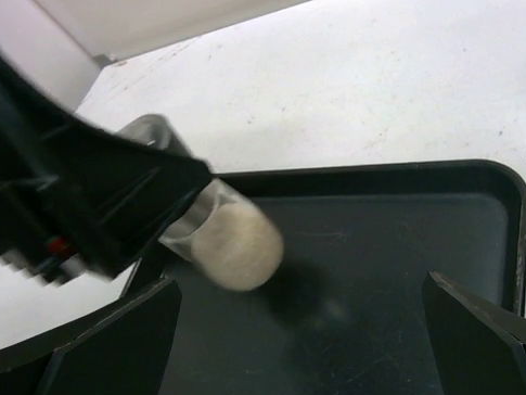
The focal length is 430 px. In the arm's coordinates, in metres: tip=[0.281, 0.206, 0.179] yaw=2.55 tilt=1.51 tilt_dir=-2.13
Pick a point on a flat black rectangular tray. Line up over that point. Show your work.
Flat black rectangular tray: at (421, 237)
Going straight down, the gripper lands at: (420, 393)
Offset right in the picture ≈ 0.017 m
Offset up in the picture ≈ 0.110 m
Picture right, in the arm's axes = (cos(yaw), sin(yaw)) = (cos(2.55), sin(2.55)) = (-0.830, 0.558)
Picture up, in the arm's axes = (-sin(yaw), cos(yaw)) = (-0.558, -0.830)
Move = offset right * picture right + offset up * picture up = 0.017 * (-0.830, 0.558) + 0.110 * (-0.558, -0.830) = (-0.075, -0.082) m
Goal = tip + move = (0.281, 0.206) + (-0.075, -0.082) = (0.206, 0.124) m
Distance to move = sqrt((-0.075)^2 + (-0.082)^2) = 0.111 m
Lined up to begin with (within 0.02 m)? 0.111 >= 0.02, so no
